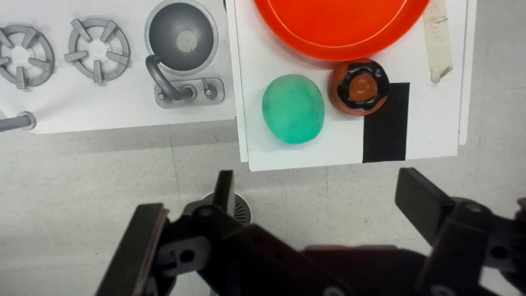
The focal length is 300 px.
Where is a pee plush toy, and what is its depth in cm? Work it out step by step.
Location: (293, 108)
Endpoints: (293, 74), (293, 144)
Size in the image = 144 - 74 = 70 px
True size ≈ 6.7 cm
Depth = focal length · true size / size in the image = 300 · 6.7 / 70 = 28.7 cm
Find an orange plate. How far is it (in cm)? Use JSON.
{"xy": [344, 24], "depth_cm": 30.9}
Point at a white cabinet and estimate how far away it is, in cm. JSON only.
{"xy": [344, 144], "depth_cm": 34.3}
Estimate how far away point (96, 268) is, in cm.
127.1
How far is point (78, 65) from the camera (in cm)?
66.4
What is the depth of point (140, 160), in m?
1.173
